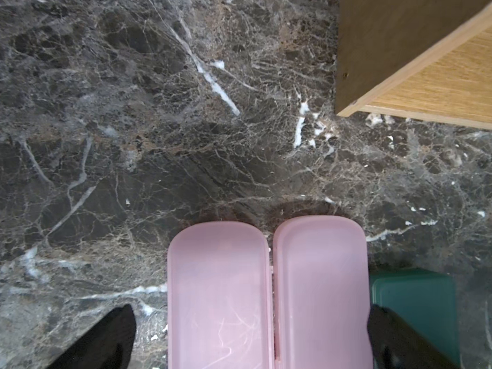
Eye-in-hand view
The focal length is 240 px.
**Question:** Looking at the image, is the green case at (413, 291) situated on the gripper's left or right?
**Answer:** right

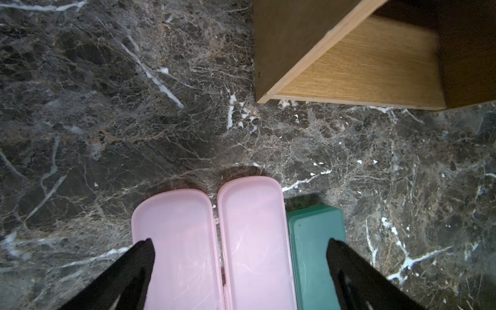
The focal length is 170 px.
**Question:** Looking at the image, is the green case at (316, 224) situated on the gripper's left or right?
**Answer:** right

